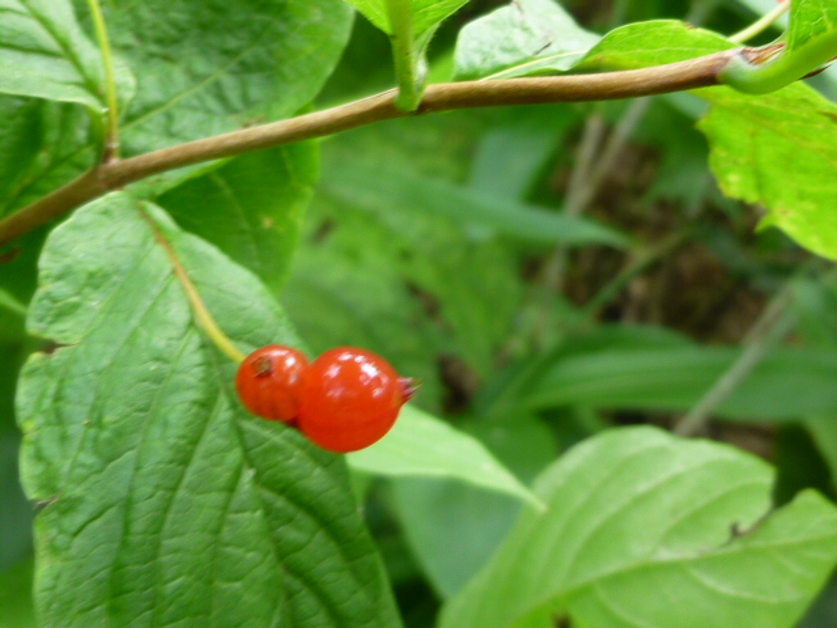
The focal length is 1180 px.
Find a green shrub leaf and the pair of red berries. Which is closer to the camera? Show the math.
Green shrub leaf: pixel (437, 455), depth ≈ 11.6 cm
Pair of red berries: pixel (324, 394), depth ≈ 8.1 cm
Comparison: 8.1 < 11.6
Closer: pair of red berries
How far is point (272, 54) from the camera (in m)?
0.101
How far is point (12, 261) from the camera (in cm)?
9.9
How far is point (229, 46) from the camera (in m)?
0.100
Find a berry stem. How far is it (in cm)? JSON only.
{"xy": [195, 296], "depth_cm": 8.9}
